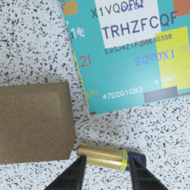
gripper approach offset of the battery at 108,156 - 0.9 centimeters
